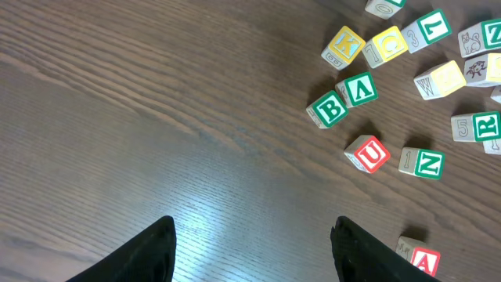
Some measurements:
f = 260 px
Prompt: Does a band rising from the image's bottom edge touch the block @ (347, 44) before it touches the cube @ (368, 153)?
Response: No.

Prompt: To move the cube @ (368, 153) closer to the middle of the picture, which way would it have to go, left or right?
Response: Left.

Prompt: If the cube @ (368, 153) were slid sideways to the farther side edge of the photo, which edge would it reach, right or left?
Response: Left.

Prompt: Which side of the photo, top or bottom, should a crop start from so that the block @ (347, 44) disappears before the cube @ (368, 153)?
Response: Top.

